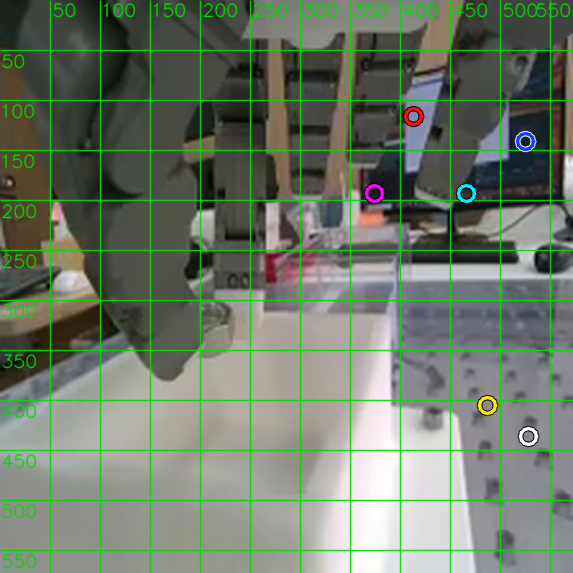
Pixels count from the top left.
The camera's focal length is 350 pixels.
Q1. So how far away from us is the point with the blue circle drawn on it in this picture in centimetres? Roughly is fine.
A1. ~92 centimeters

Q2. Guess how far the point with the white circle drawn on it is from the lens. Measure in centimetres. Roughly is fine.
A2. ~17 centimeters

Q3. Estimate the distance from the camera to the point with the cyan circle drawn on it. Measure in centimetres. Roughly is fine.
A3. ~99 centimeters

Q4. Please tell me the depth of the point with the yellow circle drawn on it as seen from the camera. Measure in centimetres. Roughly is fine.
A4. ~20 centimeters

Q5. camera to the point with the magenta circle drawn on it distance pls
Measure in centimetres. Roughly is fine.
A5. ~111 centimeters

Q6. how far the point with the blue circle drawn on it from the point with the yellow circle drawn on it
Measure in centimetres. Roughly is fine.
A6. ~94 centimeters

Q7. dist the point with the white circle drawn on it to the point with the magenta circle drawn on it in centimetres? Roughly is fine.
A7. ~99 centimeters

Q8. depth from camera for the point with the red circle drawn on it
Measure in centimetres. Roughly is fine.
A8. ~105 centimeters

